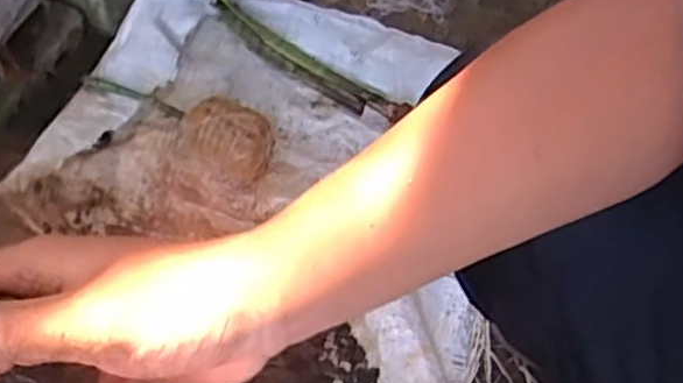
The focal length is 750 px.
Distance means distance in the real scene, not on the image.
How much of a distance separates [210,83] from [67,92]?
0.172 m

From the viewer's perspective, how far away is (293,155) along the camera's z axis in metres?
0.882

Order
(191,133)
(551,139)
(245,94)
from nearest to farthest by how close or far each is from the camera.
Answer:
(551,139), (191,133), (245,94)

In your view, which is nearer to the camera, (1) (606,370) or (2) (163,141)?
(1) (606,370)

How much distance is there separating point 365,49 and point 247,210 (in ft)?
0.806

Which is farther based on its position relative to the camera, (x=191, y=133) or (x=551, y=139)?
(x=191, y=133)

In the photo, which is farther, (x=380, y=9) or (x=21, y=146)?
(x=380, y=9)

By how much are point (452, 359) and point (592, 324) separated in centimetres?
30.7

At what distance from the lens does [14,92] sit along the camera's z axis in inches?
33.67

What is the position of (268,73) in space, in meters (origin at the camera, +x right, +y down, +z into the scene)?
(-0.088, -0.142, 0.916)

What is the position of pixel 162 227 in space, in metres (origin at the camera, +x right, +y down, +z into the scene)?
(-0.200, 0.041, 0.843)

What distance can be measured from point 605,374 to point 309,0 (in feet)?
2.180

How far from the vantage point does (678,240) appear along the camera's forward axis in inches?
17.63

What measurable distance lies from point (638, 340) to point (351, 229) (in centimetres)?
24.8

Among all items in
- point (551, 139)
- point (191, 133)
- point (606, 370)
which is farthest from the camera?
point (191, 133)

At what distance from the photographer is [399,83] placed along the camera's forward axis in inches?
35.52

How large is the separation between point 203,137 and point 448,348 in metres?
0.347

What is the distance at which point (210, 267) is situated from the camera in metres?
0.295

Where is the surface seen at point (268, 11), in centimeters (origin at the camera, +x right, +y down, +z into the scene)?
(-9.1, -22.5, 94.6)

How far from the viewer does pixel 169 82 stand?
89.9 cm

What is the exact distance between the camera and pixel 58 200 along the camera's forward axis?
2.752 ft

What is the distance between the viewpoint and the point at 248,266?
301 millimetres

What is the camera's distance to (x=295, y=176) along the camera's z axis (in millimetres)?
860
